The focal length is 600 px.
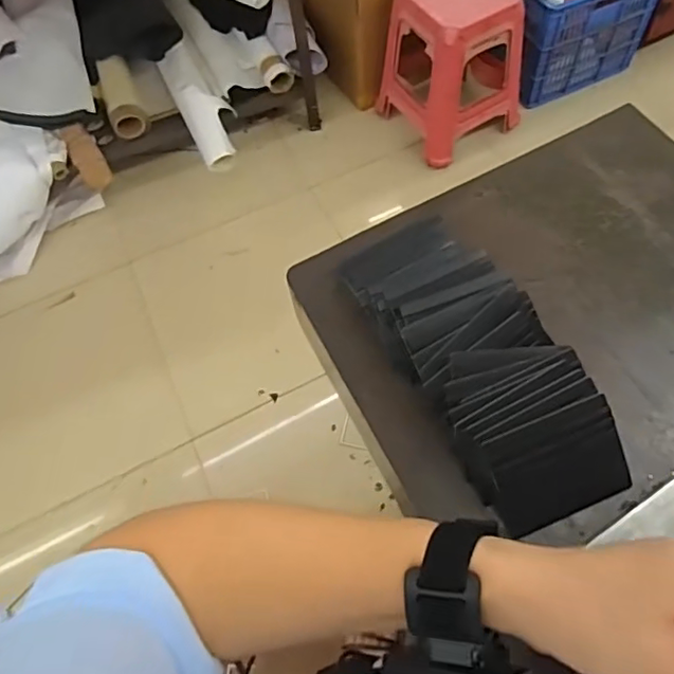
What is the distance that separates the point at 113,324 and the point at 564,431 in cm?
148.9

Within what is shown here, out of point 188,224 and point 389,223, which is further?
point 188,224

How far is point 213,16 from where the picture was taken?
5.923ft

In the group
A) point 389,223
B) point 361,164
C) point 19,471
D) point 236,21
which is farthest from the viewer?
point 361,164

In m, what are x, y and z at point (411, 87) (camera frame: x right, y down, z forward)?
(0.237, -0.797, 1.791)

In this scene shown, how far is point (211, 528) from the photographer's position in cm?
32.3

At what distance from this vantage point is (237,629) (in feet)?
1.046

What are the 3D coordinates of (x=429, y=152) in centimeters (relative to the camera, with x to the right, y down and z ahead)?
(28.6, -57.2, 176.0)

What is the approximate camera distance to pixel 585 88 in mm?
1943

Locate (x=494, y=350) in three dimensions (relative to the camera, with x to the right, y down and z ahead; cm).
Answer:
(12.4, 0.8, 46.2)

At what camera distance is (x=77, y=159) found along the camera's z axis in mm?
1710

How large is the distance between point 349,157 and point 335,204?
173 mm

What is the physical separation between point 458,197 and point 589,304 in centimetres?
16.0

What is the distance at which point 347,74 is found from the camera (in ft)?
5.988

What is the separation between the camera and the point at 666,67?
6.170 feet

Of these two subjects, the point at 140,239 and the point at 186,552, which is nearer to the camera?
the point at 186,552

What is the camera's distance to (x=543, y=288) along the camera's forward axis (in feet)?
1.742

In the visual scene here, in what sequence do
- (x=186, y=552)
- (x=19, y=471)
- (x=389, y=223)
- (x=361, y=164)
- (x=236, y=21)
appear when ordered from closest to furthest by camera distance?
(x=186, y=552) < (x=389, y=223) < (x=19, y=471) < (x=236, y=21) < (x=361, y=164)

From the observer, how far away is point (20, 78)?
1628mm

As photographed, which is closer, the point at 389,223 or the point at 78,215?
the point at 389,223

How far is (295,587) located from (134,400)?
4.653 ft

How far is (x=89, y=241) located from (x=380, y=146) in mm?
967

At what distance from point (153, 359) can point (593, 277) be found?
1360mm
